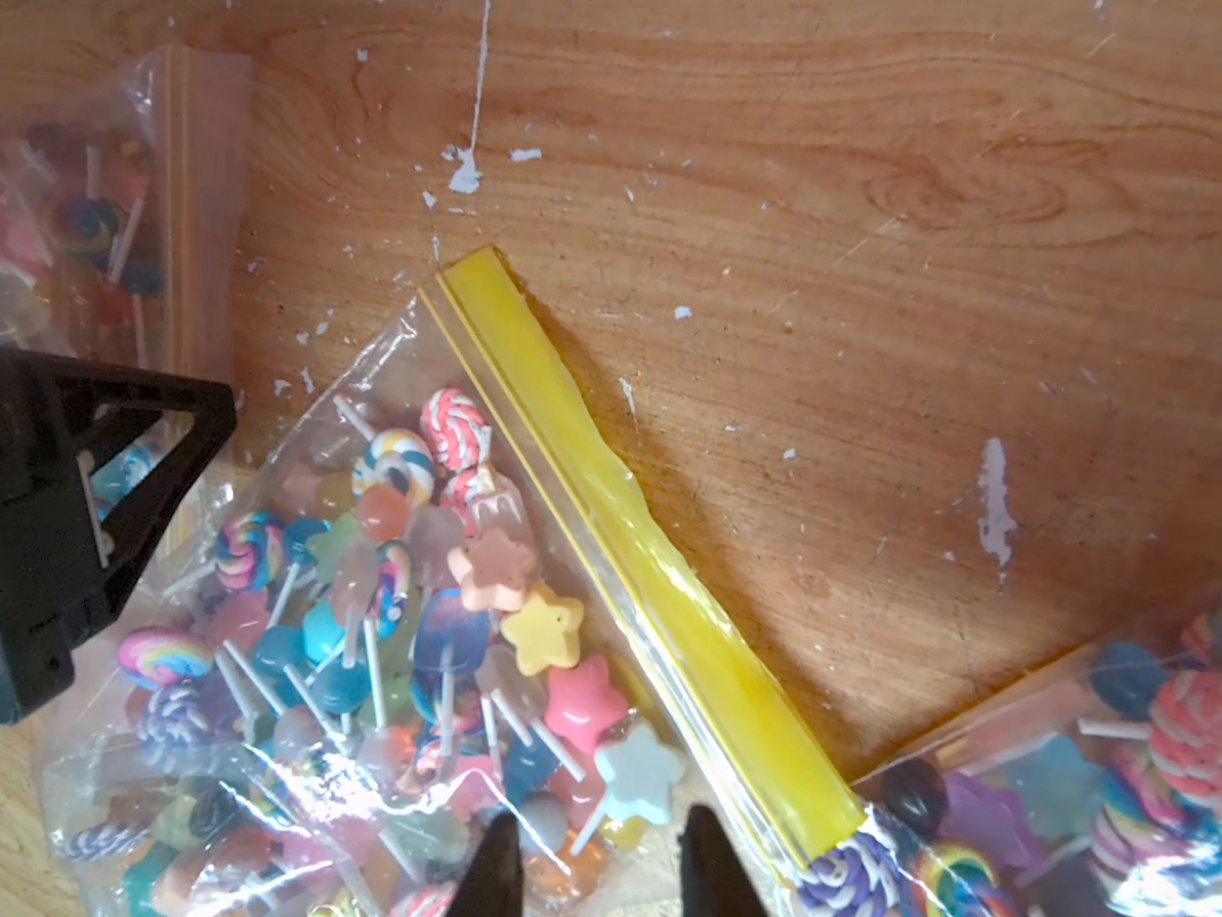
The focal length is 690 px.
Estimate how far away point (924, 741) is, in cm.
16.4
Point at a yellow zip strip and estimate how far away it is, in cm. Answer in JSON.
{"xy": [759, 741], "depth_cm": 16.4}
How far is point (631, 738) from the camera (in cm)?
18.4
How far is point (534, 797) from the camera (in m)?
0.189
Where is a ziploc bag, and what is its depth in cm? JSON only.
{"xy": [274, 800], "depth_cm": 20.0}
